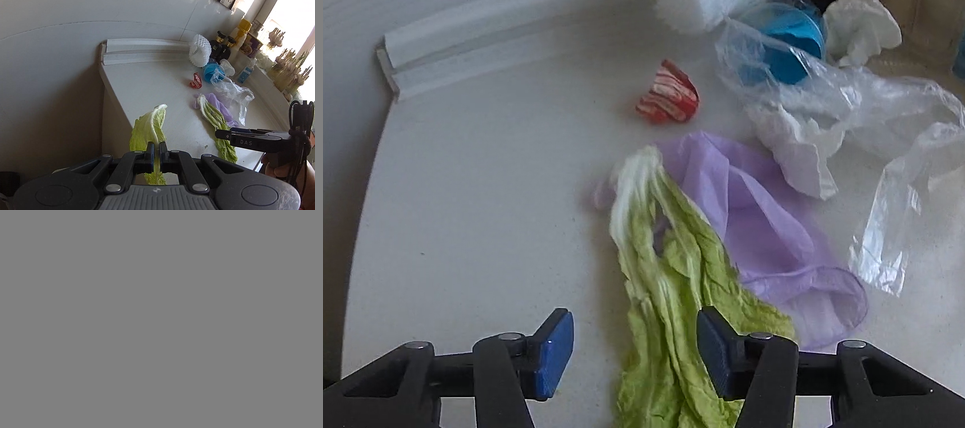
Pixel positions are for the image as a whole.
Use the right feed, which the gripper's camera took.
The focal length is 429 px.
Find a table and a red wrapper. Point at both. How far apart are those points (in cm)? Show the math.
Table: pixel (475, 186), depth ≈ 27.5 cm
Red wrapper: pixel (668, 100), depth ≈ 28.8 cm
Offset across the image ≈ 14.4 cm
Depth offset = 28.8 - 27.5 = 1.3 cm
Straight-line distance = √(offset across the image² + depth offset²) = √(14.4² + 1.3²) = 14.5 cm
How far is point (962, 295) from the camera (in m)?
0.190
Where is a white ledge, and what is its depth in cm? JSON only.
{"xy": [452, 48], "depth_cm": 34.9}
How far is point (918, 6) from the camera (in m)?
0.327
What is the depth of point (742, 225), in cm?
22.4
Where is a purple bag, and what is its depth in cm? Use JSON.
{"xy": [755, 220], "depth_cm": 22.2}
